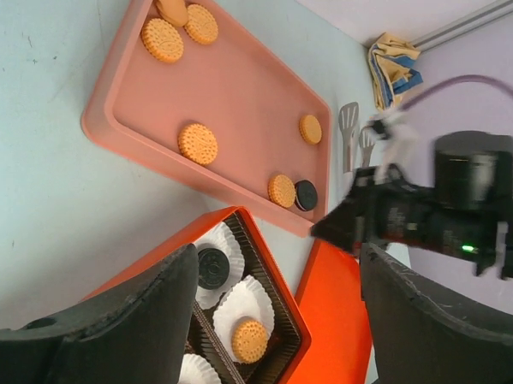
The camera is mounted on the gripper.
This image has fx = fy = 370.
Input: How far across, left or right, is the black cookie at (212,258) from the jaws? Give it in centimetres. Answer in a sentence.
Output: The lateral shift required before the jaws line up with the black cookie at (212,258) is 7.6 cm left.
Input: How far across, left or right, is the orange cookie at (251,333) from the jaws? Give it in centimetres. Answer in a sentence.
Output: The lateral shift required before the jaws line up with the orange cookie at (251,333) is 3.4 cm left.
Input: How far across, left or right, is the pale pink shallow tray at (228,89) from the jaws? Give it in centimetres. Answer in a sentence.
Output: The lateral shift required before the jaws line up with the pale pink shallow tray at (228,89) is 6.7 cm left.
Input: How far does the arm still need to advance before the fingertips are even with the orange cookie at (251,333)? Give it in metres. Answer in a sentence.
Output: Counting only the direction the gripper points, the orange cookie at (251,333) is ahead of the jaw tips by 0.080 m.
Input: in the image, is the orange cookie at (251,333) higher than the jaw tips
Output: No.
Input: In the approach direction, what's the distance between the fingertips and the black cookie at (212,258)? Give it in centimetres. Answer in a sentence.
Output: In the gripper's forward direction, the gap from the tips to the black cookie at (212,258) measures 13.7 cm.
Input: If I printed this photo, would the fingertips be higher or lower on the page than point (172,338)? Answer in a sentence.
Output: In the photo, the fingertips appear higher than point (172,338).
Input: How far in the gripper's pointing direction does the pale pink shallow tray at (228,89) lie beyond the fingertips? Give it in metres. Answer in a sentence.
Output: The approach depth from the fingertips to the pale pink shallow tray at (228,89) is about 0.342 m.
